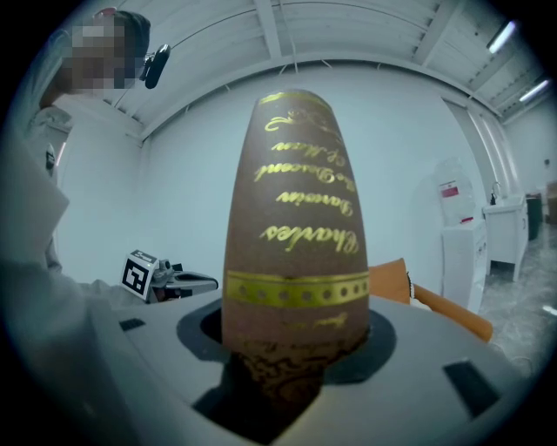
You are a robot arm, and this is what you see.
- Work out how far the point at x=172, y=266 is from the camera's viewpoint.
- about 88.7 cm
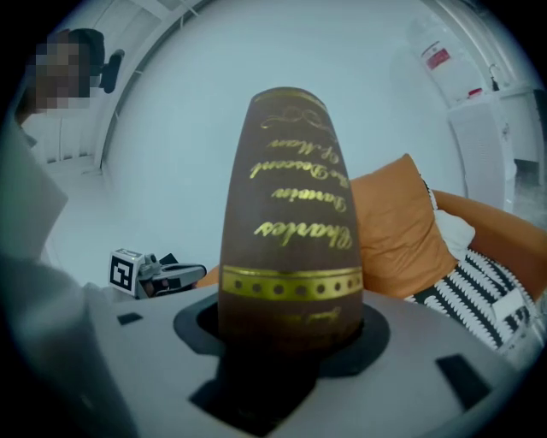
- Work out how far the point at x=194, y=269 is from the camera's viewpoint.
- about 21.2 cm
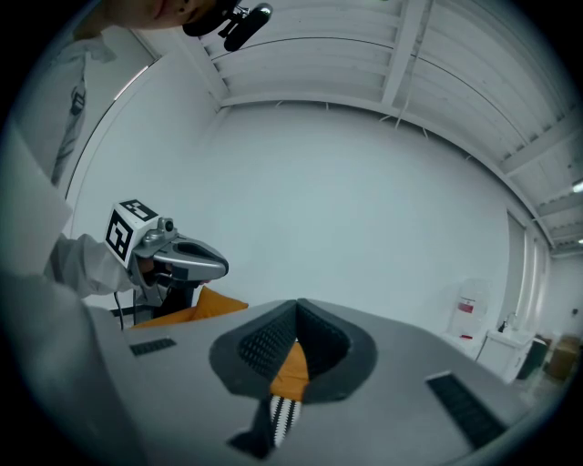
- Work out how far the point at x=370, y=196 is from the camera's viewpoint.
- about 95.5 cm
